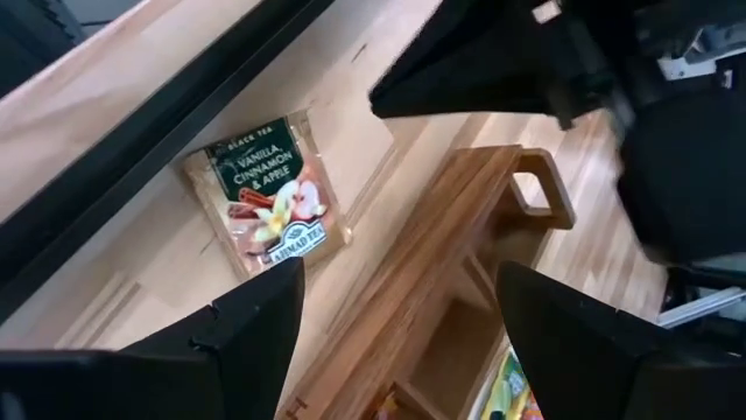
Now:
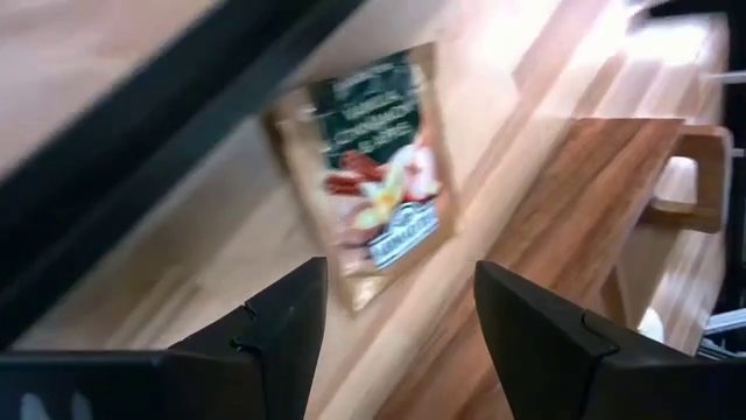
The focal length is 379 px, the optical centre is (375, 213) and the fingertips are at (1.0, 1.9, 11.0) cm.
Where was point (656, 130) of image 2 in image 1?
[502, 154]
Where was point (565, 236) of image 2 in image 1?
[435, 239]
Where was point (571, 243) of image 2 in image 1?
[438, 244]
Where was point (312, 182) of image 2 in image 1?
[219, 211]
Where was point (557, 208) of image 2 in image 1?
[432, 218]
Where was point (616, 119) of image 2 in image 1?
[480, 148]
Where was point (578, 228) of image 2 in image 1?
[444, 232]
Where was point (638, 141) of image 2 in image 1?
[490, 163]
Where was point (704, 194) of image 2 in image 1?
[551, 199]
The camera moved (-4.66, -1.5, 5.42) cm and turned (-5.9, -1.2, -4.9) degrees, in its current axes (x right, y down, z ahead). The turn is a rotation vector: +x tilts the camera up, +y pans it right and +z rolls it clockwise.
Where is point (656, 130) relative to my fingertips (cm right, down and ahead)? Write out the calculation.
In image 1: (502, 154)
Lens distortion: small
Corrected for the turn = (502, 154) rotated by (5.9, 1.2, 4.9) degrees = (520, 125)
Shift in x = 520 - 656 = -136 px
Pixels from centre = 520 - 375 = 145 px
Depth = (focal length × move right - pixels from centre × move ahead) / shift = (379 × (-4.66) - 145 × 5.42) / (-136) = (-1766.14 - 785.9) / (-136) = -2552.04 / (-136) = 18.8 cm
Right of the camera ≈ 14.2 cm
Down from the camera ≈ -4.2 cm
From the fingertips = (right, down, depth) - fingertips = (14.2, -4.2, 18.8) - (1.0, 1.9, 11.0) = (13.2, -6.1, 7.8) cm
Is that point where the fingertips would close? no
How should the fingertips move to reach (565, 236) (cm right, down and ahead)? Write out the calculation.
In image 1: (435, 239)
Lens distortion: small
Corrected for the turn = (435, 239) rotated by (5.9, 1.2, 4.9) degrees = (442, 205)
Shift in x = 442 - 565 = -123 px
Pixels from centre = 442 - 375 = 67 px
Depth = (focal length × move right - pixels from centre × move ahead) / shift = (379 × (-4.66) - 67 × 5.42) / (-123) = (-1766.14 - 363.14) / (-123) = -2129.28 / (-123) = 17.3 cm
Right of the camera = (x - centre x) × depth / focal length = (565 - 375) × 17.3 / 379 = 8.7 cm
Down from the camera = (y - centre y) × depth / focal length = (236 - 213) × 17.3 / 379 = 1.0 cm
From the fingertips = (right, down, depth) - fingertips = (8.7, 1.0, 17.3) - (1.0, 1.9, 11.0) = (7.7, -0.9, 6.3) cm
Is that point where the fingertips would close? no
